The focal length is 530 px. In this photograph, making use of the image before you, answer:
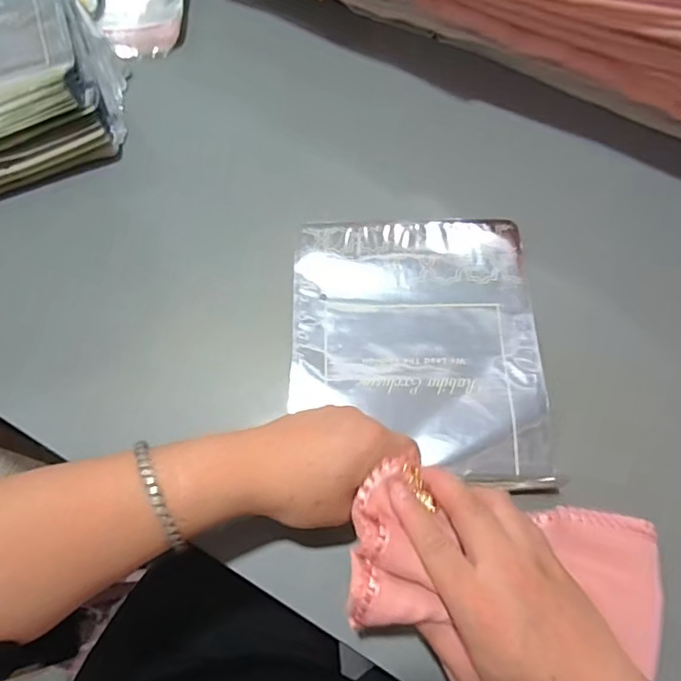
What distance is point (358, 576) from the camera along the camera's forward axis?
0.28 meters

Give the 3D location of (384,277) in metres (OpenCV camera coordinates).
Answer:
(0.034, -0.048, 0.413)

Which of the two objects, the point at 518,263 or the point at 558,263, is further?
the point at 558,263

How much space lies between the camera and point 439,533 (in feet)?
0.91

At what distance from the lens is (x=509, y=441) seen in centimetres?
36.6

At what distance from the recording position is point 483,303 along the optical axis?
0.41 meters

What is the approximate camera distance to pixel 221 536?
13.40 inches

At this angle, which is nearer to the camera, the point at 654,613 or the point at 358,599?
the point at 358,599

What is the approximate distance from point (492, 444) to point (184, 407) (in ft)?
1.09

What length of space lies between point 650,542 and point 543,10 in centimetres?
37.5

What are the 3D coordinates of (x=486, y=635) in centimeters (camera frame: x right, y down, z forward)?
(6.7, 13.7, 24.4)

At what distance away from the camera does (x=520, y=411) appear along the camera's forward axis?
373 mm

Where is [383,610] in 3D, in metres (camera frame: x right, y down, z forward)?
(0.022, 0.139, 0.268)

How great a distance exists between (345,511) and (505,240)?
25.0 cm

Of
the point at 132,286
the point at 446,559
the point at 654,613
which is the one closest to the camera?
the point at 446,559

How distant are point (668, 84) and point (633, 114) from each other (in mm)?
57

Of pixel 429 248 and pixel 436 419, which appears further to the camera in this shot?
pixel 429 248

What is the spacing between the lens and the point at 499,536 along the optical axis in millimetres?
270

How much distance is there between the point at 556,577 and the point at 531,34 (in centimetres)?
40.6

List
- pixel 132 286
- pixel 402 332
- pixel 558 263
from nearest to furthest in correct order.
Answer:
pixel 402 332 < pixel 132 286 < pixel 558 263

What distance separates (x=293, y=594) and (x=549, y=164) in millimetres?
439

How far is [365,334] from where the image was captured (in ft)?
1.30

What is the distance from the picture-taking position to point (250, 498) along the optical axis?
0.912 ft
